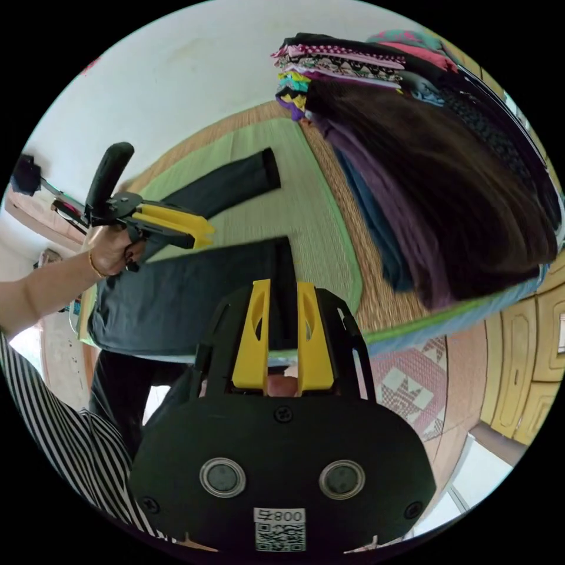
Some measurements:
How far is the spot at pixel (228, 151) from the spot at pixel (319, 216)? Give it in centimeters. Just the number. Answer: 49.8
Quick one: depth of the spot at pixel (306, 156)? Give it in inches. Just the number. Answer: 14.9
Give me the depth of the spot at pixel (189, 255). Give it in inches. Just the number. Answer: 14.9
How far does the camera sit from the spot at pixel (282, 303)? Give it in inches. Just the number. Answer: 11.2
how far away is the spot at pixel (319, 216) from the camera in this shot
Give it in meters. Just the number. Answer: 0.320
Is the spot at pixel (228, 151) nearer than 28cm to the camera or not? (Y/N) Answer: N
